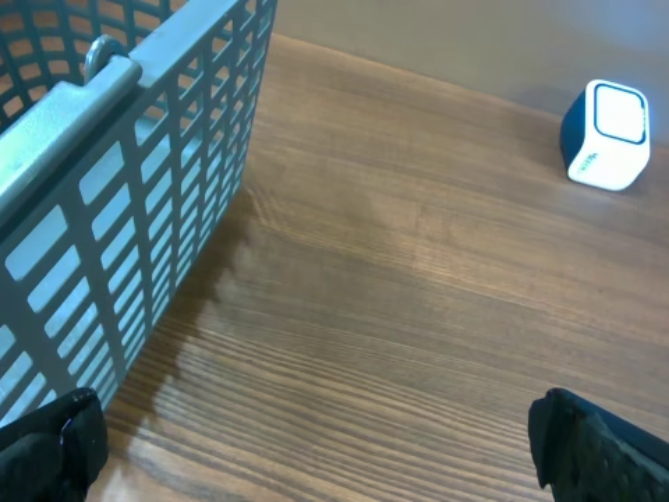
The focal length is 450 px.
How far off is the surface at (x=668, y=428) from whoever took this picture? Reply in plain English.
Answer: Roughly 42.0 cm from the viewpoint.
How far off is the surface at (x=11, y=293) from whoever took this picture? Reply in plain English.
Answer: Roughly 15.0 cm from the viewpoint.
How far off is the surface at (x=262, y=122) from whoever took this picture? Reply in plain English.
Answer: Roughly 56.3 cm from the viewpoint.
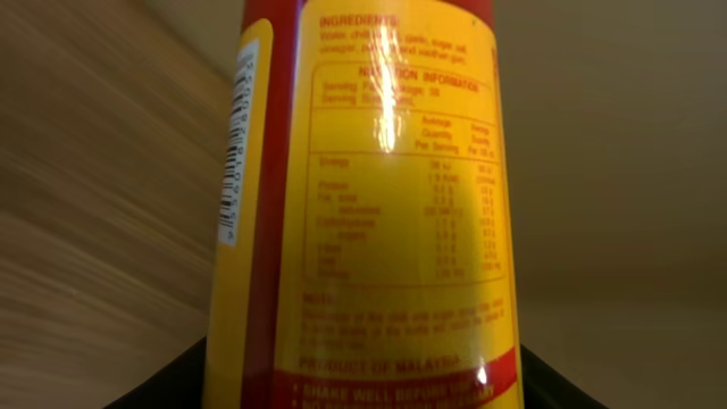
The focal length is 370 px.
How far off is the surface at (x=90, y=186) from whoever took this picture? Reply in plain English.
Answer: Roughly 15.1 cm from the viewpoint.
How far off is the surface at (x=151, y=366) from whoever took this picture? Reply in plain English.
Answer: Roughly 16.2 cm from the viewpoint.
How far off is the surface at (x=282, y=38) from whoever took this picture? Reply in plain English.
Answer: Roughly 6.4 cm from the viewpoint.
